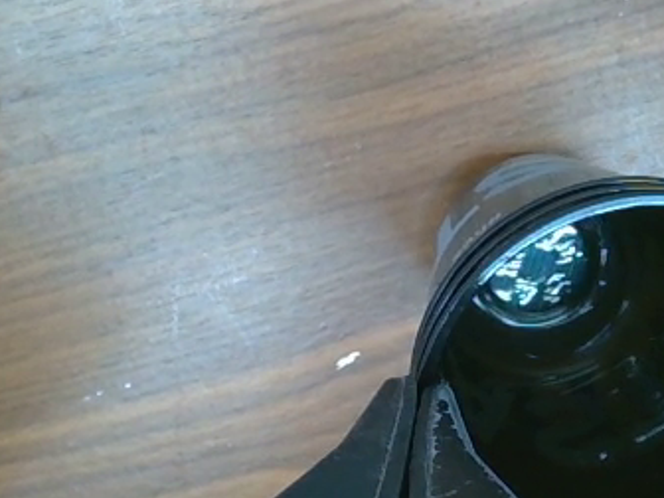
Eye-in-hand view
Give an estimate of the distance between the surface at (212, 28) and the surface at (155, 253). approximately 0.072 meters
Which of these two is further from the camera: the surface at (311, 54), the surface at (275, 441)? the surface at (275, 441)
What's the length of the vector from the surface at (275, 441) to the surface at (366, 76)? approximately 0.130 meters
